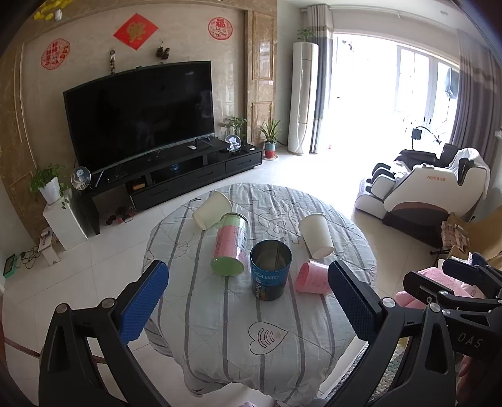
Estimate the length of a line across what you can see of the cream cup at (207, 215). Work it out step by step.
Actual span ≈ 10.4 cm
Endpoints: (197, 226), (226, 197)
Span in pixels = √((226 − 197)² + (226 − 197)²) = 41 px
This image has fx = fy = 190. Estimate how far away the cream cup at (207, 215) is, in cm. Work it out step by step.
Depth = focal length × actual span / span in pixels = 190 × 10.4 / 41 = 48.2 cm
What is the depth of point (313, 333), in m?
0.272
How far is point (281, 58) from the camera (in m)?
2.077
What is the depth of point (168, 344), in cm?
26.3
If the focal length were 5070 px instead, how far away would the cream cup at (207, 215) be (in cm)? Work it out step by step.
Depth = focal length × actual span / span in pixels = 5070 × 10.4 / 41 = 1286.0 cm
